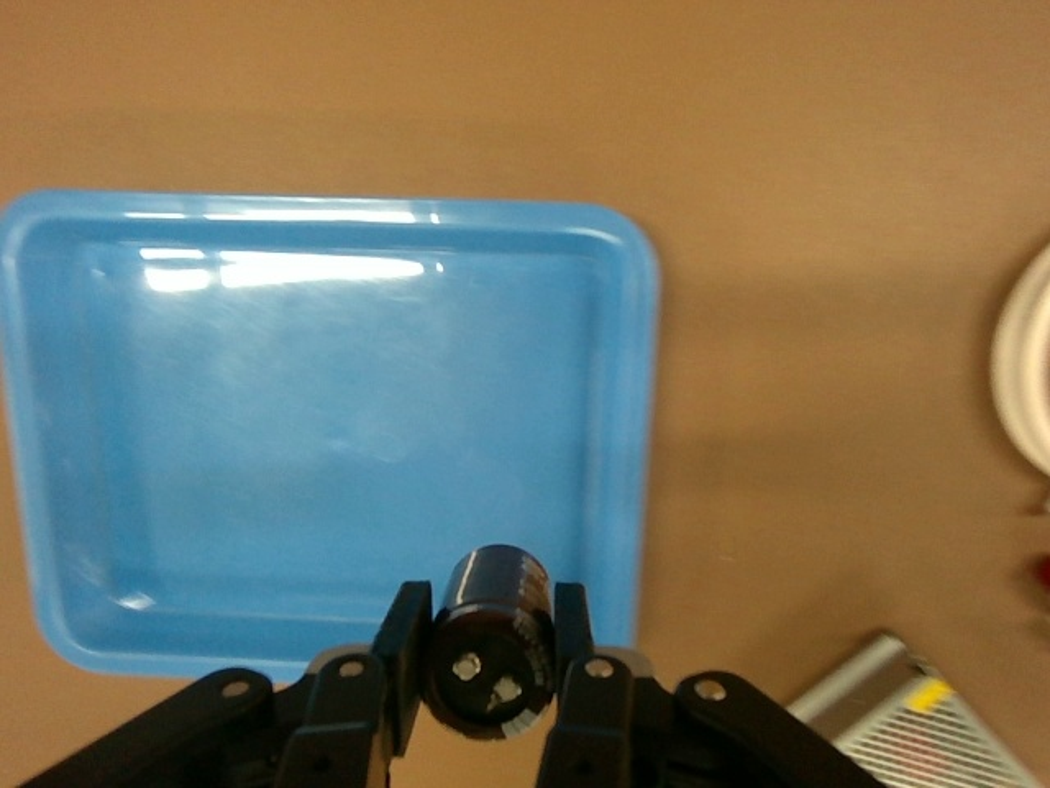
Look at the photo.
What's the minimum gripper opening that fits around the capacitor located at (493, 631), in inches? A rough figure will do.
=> 1 inch.
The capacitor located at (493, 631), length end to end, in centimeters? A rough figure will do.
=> 5 centimeters.
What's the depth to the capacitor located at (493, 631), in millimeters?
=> 128 millimeters.
